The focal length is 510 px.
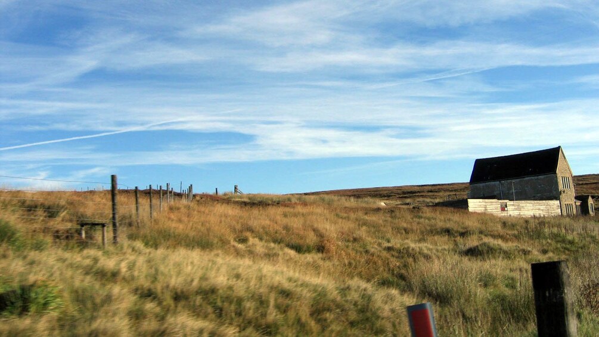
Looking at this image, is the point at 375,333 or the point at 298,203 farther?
the point at 298,203

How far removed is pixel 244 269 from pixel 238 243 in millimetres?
7931

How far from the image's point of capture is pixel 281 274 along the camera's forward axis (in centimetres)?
1123

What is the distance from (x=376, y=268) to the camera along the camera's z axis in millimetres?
16812

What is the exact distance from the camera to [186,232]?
702 inches

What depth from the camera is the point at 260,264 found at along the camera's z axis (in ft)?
42.0

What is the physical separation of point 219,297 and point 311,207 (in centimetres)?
2295

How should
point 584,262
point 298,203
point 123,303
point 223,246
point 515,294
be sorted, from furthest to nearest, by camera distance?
point 298,203
point 223,246
point 584,262
point 515,294
point 123,303

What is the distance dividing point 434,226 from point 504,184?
106 feet

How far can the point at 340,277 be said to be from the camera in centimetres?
1412

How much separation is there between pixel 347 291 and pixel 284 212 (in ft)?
59.0

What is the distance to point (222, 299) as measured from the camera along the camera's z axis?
27.7ft

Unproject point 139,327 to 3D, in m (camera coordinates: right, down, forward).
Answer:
(-2.05, 2.04, 6.47)

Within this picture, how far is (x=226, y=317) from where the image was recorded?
7.79 meters

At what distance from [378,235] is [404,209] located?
12.7m

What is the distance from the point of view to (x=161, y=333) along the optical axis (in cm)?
640

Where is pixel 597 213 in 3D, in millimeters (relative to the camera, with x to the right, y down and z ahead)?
(32074, 4811, 54406)

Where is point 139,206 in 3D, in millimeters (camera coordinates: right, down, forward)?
(-5654, 1324, 17828)

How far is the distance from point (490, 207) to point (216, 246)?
29.1m

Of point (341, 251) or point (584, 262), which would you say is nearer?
point (584, 262)

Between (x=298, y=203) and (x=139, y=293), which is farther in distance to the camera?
(x=298, y=203)

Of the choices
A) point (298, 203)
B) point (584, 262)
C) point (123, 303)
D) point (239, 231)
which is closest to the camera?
point (123, 303)

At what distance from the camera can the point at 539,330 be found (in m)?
4.87
